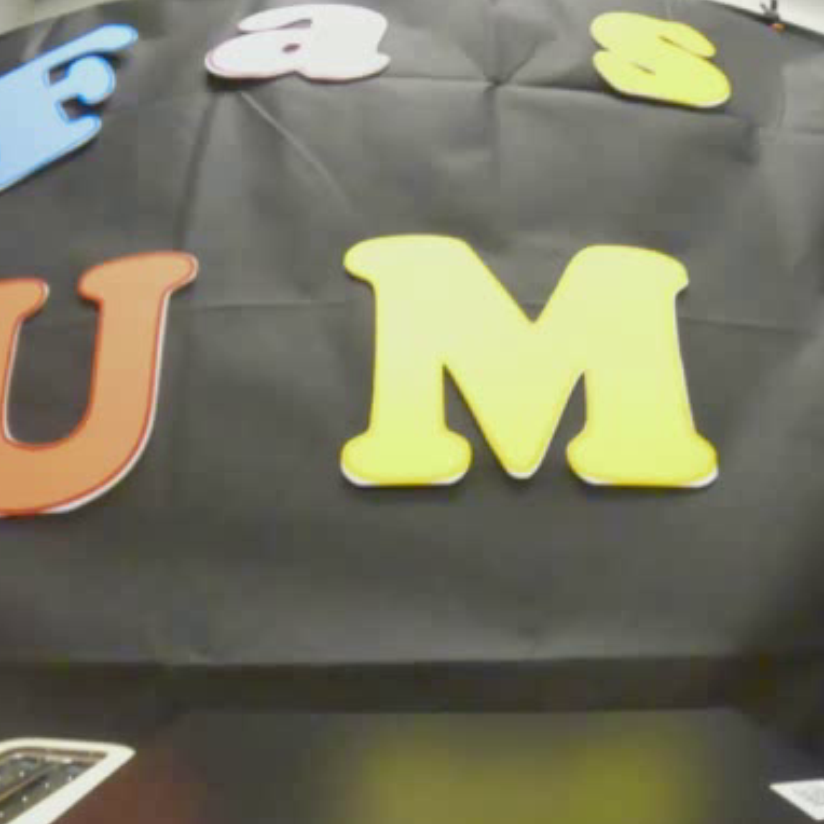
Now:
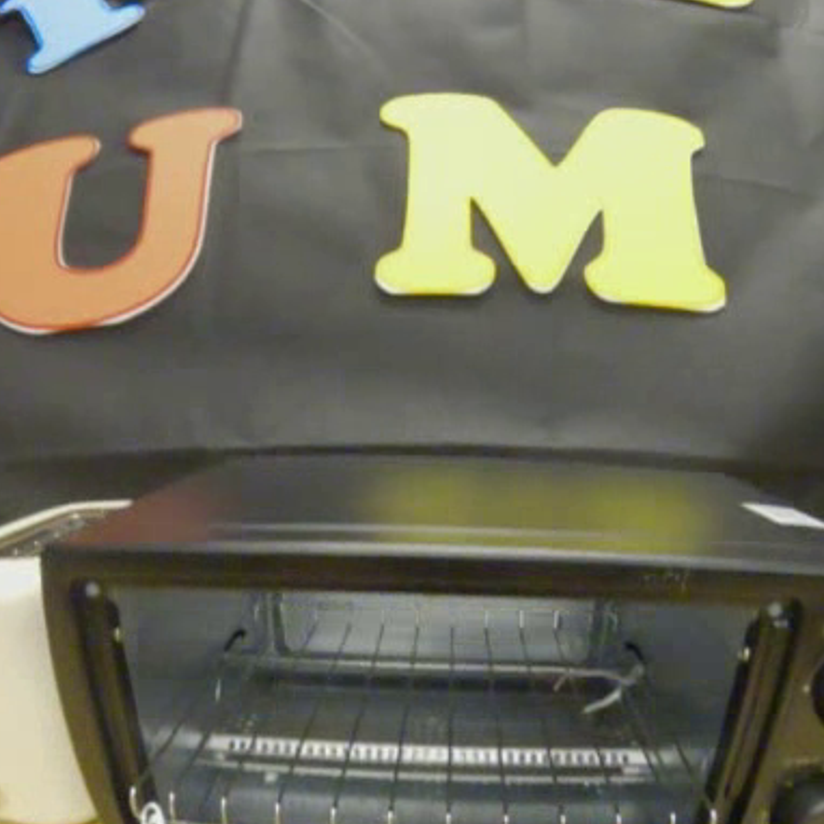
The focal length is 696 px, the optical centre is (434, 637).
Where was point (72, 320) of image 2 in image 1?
[19, 504]
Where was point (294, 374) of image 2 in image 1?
[255, 577]
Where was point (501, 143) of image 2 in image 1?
[474, 296]
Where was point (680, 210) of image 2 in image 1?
[666, 367]
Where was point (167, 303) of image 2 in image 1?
[118, 489]
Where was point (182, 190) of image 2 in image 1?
[133, 354]
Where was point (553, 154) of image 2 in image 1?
[529, 307]
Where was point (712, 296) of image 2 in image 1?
[703, 469]
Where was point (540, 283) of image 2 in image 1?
[519, 468]
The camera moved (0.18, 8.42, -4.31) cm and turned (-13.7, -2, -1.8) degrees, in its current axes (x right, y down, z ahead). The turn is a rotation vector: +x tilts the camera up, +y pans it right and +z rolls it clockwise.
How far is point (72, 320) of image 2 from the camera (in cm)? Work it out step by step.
Same point in image 1: (19, 504)
Lens distortion: too large to triangulate
Estimated depth ~ 57.4 cm
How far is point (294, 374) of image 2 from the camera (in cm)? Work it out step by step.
Same point in image 1: (255, 577)
Lens distortion: too large to triangulate
Estimated depth ~ 60.9 cm
